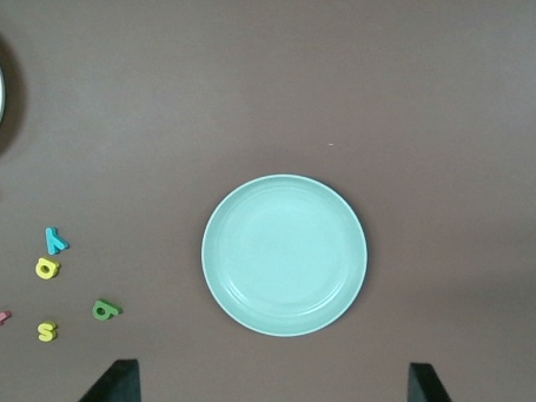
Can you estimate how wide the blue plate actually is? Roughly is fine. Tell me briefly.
About 20 cm across.
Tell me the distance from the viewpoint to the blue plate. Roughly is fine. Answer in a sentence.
The depth is 57 cm.
